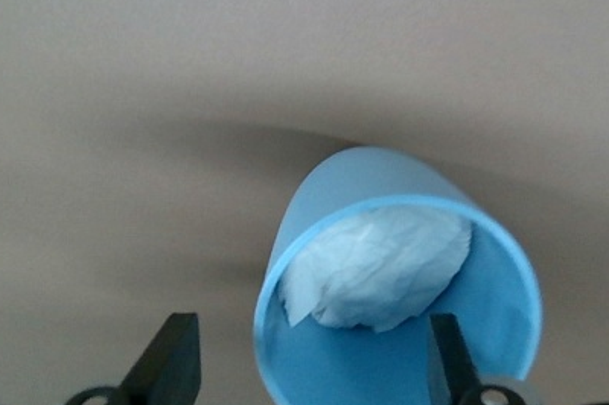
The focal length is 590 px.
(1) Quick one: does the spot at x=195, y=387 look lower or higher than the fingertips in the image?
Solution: In the image, the spot at x=195, y=387 appears lower than the fingertips.
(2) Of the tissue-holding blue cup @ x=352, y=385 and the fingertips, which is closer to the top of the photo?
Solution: The fingertips are nearer the top of the photo than the tissue-holding blue cup @ x=352, y=385.
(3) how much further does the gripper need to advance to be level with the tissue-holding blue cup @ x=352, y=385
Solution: About 2.1 centimeters along the axis.
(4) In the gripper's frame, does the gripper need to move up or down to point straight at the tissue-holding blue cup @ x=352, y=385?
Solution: Move the gripper down.
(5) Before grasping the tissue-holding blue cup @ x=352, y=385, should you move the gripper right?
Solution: Yes.
